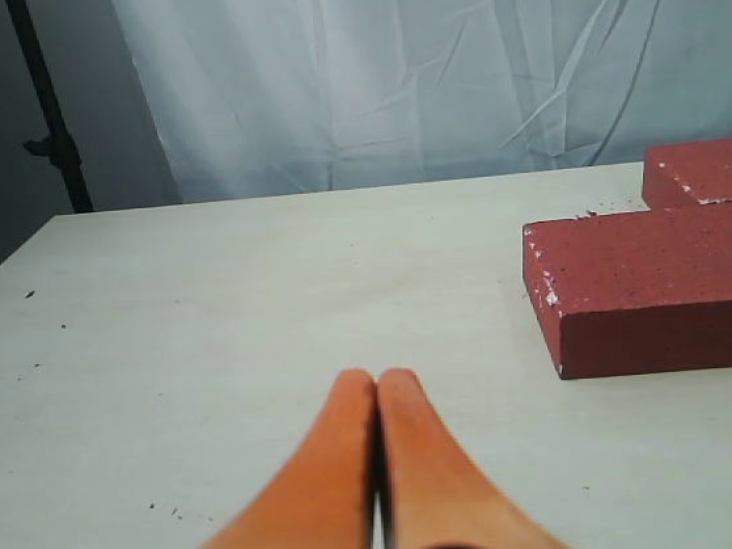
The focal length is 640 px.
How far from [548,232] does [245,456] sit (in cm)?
25.3

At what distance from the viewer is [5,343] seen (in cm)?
51.7

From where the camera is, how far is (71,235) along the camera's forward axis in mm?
686

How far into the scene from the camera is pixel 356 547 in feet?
0.218

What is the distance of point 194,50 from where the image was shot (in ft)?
2.250

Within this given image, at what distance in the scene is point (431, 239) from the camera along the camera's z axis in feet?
1.899

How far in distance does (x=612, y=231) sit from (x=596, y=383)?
4.48 inches

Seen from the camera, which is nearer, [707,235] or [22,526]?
[22,526]

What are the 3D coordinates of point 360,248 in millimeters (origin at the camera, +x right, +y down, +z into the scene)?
(-5, -24, 581)

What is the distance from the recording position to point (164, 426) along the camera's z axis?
16.23 inches

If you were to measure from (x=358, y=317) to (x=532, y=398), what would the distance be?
0.488 ft

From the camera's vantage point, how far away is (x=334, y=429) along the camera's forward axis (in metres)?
0.093

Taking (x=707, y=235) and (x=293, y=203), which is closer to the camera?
(x=707, y=235)

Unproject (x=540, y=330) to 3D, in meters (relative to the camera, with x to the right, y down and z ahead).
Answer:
(0.119, 0.038, 0.444)

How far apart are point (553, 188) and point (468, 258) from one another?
0.157 meters

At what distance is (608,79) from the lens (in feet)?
2.171

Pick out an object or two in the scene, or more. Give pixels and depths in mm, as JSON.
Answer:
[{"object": "dark stand", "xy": [43, 87], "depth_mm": 700}]

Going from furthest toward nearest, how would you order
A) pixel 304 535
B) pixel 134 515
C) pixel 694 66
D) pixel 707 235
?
pixel 694 66
pixel 707 235
pixel 134 515
pixel 304 535
